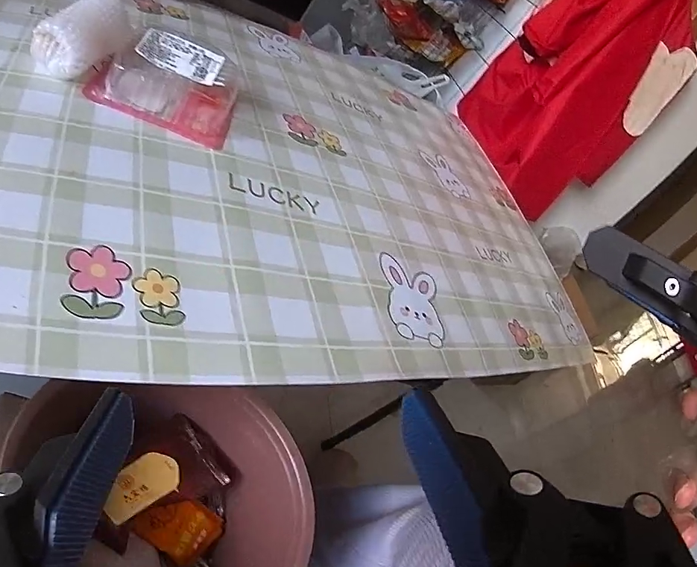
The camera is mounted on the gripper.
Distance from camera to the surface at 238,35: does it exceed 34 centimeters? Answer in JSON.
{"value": true}
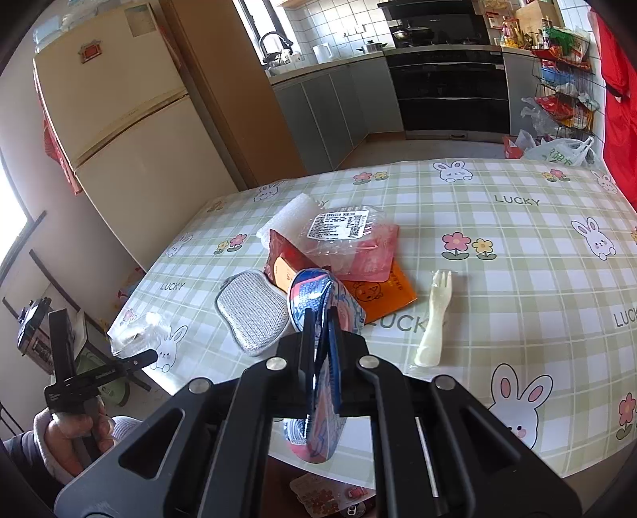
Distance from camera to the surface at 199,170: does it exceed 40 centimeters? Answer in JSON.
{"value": true}
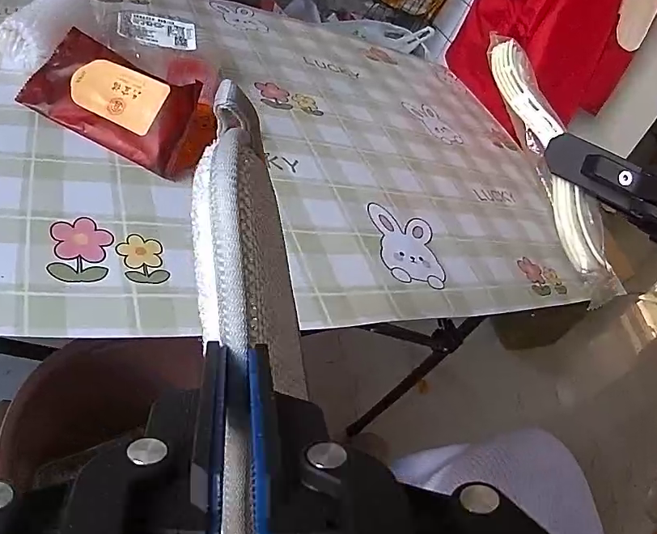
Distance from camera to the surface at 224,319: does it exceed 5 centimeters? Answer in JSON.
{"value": true}
